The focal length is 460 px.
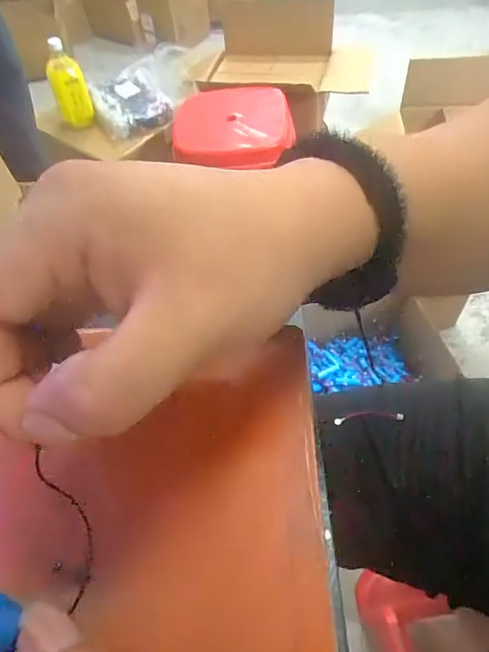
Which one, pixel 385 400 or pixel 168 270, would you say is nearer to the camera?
pixel 168 270

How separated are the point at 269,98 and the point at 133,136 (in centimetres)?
33.7

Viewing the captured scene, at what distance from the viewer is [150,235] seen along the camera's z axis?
0.122 meters

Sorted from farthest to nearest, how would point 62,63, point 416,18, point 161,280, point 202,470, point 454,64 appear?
point 416,18, point 454,64, point 62,63, point 202,470, point 161,280

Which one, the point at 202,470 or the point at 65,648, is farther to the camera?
the point at 202,470

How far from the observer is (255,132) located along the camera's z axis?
1006mm

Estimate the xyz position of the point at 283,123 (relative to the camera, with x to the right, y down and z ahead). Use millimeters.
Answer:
(89, -457, 1044)

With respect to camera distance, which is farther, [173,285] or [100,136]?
[100,136]

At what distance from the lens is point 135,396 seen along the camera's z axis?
115 millimetres

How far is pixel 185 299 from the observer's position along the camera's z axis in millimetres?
120

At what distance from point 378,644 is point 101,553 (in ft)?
2.658

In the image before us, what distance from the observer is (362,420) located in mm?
414

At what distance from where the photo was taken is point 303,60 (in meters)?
1.282

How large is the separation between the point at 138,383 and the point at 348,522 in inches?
13.56

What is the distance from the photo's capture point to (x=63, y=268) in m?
0.119

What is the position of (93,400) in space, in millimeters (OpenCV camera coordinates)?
(-37, 18, 113)

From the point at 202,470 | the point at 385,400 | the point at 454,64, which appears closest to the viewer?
the point at 202,470

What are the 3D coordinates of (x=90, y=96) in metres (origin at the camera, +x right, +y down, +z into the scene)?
(-0.376, -0.561, 1.129)

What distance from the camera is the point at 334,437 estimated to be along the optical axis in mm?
415

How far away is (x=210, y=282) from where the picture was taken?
0.124 meters

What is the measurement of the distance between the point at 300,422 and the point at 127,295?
0.337 feet

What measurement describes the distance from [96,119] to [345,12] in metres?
1.610

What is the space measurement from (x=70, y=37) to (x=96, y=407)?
102.96 inches
